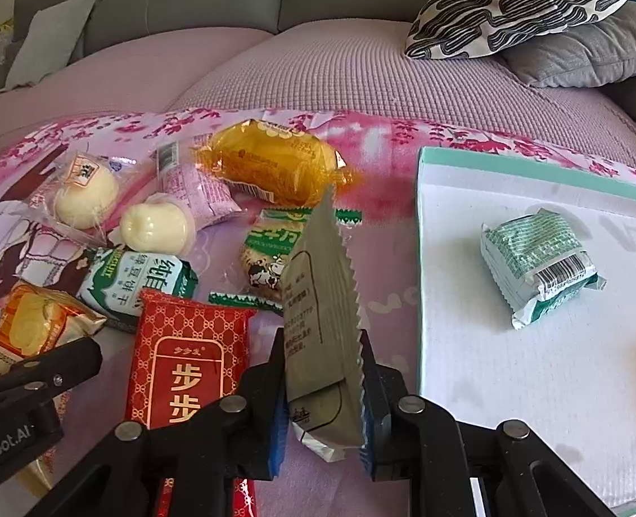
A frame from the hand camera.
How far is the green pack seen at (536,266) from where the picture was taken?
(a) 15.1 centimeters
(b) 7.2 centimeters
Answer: (a) 15.1 centimeters
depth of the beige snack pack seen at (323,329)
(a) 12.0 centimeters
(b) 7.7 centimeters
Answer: (b) 7.7 centimeters
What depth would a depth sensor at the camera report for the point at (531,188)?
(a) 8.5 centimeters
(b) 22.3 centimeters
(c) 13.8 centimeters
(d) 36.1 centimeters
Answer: (b) 22.3 centimeters
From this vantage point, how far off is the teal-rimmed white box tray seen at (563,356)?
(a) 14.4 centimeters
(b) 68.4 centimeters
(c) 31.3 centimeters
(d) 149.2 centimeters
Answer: (a) 14.4 centimeters
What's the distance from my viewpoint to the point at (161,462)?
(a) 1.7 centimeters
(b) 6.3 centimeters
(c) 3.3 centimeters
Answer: (b) 6.3 centimeters
